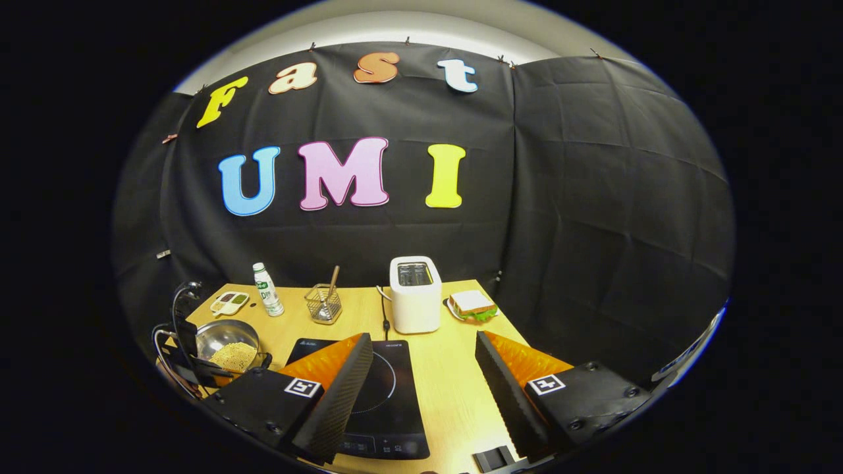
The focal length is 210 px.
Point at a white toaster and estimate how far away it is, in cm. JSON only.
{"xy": [413, 275], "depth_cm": 57.6}
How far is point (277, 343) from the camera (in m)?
0.427
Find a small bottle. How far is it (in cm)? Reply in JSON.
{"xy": [273, 305], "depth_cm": 54.5}
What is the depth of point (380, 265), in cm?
93.6
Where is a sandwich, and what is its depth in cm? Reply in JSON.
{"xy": [472, 305], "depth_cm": 57.7}
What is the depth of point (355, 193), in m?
0.808
